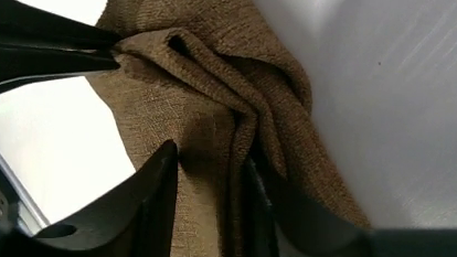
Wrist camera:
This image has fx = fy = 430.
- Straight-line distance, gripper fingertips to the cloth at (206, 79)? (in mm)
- 34 millimeters.
